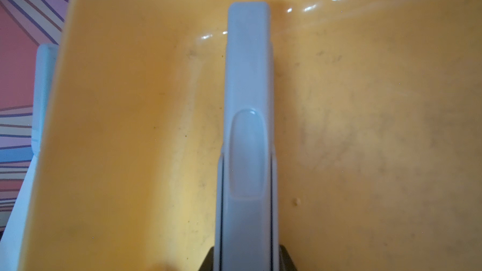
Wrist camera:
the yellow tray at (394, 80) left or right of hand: Right
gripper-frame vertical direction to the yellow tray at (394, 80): Up
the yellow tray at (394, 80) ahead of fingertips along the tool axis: 3 centimetres
